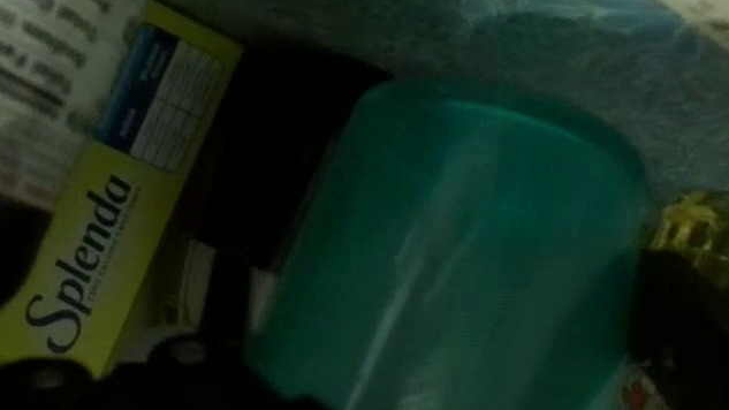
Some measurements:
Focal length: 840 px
Could you estimate how far the spot at pixel 35,69 is from the camera in inches? Answer in JSON. -> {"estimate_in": 4.3}
Give the depth of the spot at pixel 145,252 relative to the camera. [inches] Answer in JSON. -> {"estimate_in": 13.3}
how about the spot at pixel 471,129, is it farther than 4.3 in from the camera
Answer in JSON. -> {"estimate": true}
Of the spot at pixel 359,260 and the spot at pixel 114,357, which sits deeper in the scene? Answer in JSON. -> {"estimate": "spot at pixel 114,357"}
how far apart the spot at pixel 359,260 and the spot at pixel 145,252
[inches] Answer in JSON. -> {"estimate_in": 8.1}
Depth to the spot at pixel 422,159, please. [inches] Answer in JSON. -> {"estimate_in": 6.0}
If I'm looking through this camera, how far away is the spot at pixel 605,20 in inches? Answer in JSON. -> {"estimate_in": 6.9}
